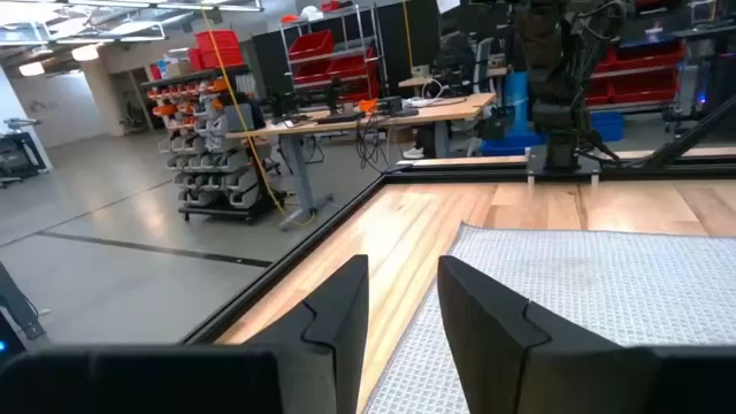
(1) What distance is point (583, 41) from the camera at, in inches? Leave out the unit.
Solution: 23.5
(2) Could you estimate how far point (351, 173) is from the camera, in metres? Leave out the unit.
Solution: 3.752
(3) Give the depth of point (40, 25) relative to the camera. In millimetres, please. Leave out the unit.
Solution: 4883
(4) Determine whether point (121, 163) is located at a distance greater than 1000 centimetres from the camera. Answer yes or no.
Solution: no
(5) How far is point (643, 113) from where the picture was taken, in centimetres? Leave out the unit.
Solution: 333.9
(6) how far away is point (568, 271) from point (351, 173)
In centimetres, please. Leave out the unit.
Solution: 337.5
